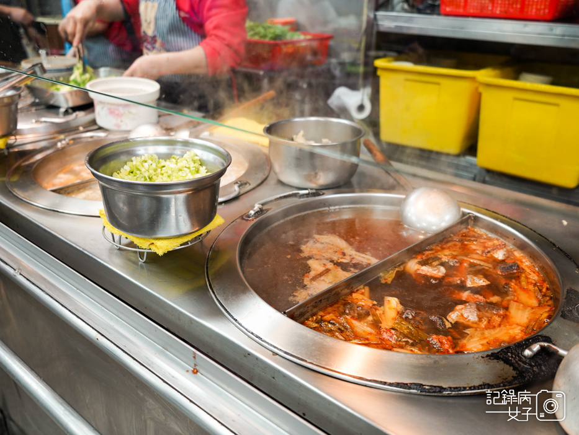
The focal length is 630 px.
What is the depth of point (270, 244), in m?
1.123
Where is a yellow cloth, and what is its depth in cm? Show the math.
Position in the image: (161, 242)
Opposite edges: (105, 227), (224, 222)
Span in the image = √((224 - 105)² + (227 - 222)²) = 119 px
Actual span ≈ 18.3 cm
Distance from the camera = focal length · actual span / span in the image = 630 · 18.3 / 119 = 96.9 cm
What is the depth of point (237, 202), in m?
1.217
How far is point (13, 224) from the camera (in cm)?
121.7
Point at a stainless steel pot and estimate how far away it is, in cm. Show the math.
Position in the image: (158, 196)
Opposite edges: (100, 184), (218, 191)
Span in the image = √((218 - 100)² + (191 - 184)²) = 118 px
Actual span ≈ 17.8 cm
Distance from the camera = focal length · actual span / span in the image = 630 · 17.8 / 118 = 95.0 cm
